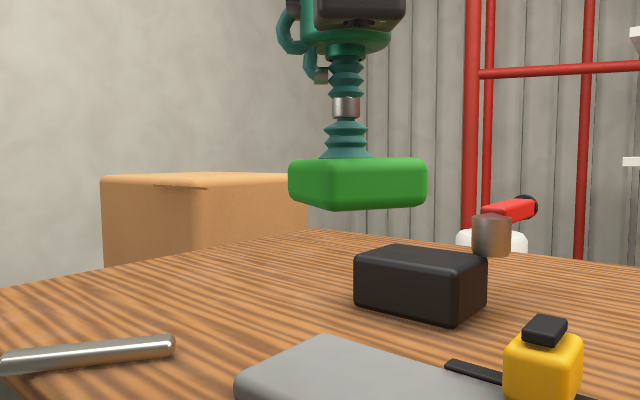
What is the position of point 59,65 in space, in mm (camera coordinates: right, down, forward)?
(-1400, -723, 2438)

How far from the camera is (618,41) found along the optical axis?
3062 mm

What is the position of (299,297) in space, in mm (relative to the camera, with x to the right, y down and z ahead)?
(-24, 115, 535)

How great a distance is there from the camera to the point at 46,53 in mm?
2387

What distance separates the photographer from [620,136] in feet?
10.156

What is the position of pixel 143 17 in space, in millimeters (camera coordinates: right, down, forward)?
(-1085, -1122, 2789)

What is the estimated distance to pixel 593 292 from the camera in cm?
54.6

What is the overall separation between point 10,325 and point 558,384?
0.483 meters

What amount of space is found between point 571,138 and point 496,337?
11.040 ft

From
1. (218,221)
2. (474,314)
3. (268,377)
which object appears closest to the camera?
(268,377)

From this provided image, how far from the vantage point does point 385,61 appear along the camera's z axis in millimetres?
4202

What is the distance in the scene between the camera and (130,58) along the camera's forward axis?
2.740m

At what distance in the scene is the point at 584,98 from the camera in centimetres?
279.9

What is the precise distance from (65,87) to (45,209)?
2.195 feet

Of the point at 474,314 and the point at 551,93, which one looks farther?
the point at 551,93

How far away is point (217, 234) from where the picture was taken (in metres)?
1.018

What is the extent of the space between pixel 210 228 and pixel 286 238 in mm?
190

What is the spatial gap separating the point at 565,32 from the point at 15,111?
11.549ft

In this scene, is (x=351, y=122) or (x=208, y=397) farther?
(x=208, y=397)

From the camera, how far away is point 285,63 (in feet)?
12.351

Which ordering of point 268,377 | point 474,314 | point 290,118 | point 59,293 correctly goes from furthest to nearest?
point 290,118 > point 59,293 > point 474,314 > point 268,377

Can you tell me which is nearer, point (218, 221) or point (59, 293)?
point (59, 293)

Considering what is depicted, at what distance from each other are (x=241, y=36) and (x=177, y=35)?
559 millimetres
